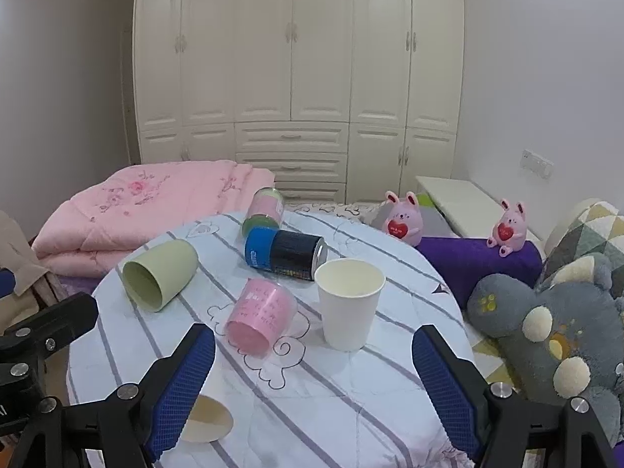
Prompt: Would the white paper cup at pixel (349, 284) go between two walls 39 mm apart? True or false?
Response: False.

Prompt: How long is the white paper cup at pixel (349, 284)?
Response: Roughly 99 mm.

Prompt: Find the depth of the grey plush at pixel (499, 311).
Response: Roughly 698 mm.

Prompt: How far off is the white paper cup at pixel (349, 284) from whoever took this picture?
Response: Roughly 346 mm.

